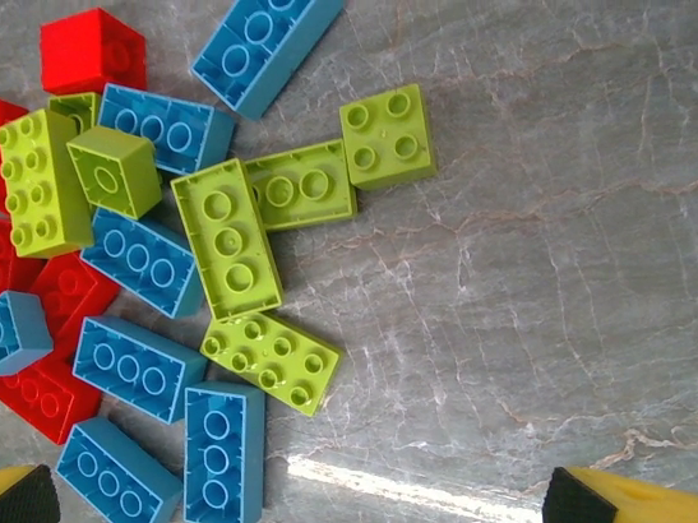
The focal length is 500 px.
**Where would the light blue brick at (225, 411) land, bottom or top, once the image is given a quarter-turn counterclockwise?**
bottom

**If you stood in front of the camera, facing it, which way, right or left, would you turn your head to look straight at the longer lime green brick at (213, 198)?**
right

